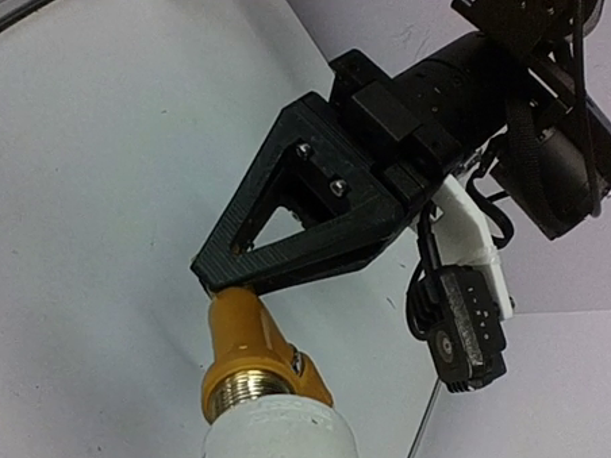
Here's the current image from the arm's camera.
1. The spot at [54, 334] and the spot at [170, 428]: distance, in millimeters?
Looks like 128 millimeters.
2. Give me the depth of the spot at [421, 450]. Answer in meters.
Roughly 0.664 meters from the viewpoint.
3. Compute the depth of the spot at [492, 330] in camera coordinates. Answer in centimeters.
The camera is 18.0 centimeters from the spot at [492, 330].
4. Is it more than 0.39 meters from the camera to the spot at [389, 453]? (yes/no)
yes
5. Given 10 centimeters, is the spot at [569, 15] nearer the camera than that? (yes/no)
no
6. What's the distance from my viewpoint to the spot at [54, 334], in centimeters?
29.4 centimeters, roughly.
